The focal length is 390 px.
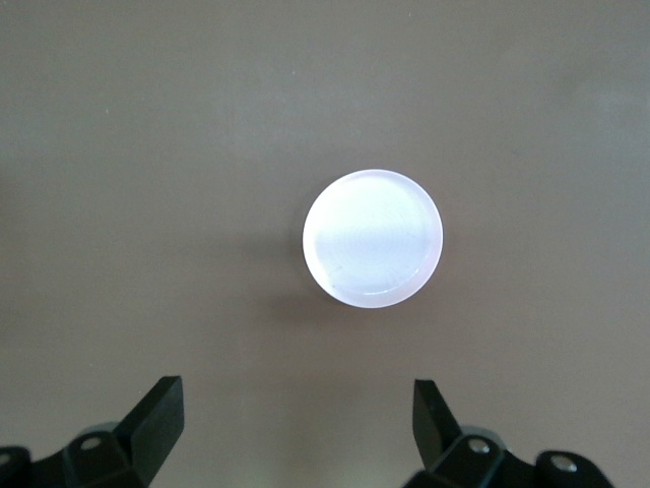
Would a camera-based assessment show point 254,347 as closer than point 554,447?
Yes

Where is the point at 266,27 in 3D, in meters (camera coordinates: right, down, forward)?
(-0.076, -0.270, 0.485)

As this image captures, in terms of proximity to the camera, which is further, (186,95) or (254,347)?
(254,347)

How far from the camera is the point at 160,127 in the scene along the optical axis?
0.50 m

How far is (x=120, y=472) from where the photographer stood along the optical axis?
0.09 m

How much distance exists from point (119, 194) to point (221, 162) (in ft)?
0.47

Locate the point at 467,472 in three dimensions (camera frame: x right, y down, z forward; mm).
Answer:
(34, 55, 95)

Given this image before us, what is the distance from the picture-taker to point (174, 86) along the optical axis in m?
0.49

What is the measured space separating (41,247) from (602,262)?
77.6 cm

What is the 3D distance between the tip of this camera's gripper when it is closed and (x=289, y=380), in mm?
429

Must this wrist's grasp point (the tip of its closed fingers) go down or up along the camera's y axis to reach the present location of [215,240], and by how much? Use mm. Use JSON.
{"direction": "up", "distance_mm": 67}

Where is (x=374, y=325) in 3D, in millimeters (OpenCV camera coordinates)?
(66, 113, 557)

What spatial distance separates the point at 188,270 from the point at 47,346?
231mm

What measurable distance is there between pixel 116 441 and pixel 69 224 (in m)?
0.50

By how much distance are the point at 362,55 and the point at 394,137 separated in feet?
0.36

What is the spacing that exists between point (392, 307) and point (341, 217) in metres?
0.15

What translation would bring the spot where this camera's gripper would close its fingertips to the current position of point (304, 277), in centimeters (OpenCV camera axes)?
(-2.1, -1.7, 37.8)

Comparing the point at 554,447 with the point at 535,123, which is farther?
the point at 554,447

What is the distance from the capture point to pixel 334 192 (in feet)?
1.69

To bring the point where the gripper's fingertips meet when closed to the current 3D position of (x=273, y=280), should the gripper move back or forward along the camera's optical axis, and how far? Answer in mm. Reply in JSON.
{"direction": "forward", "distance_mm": 378}

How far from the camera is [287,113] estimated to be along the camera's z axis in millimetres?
503

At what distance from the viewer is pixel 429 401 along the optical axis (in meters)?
0.13

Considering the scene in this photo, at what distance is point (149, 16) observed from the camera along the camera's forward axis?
0.48m

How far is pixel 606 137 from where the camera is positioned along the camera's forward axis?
20.52 inches

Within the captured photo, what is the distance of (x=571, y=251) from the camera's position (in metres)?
0.55
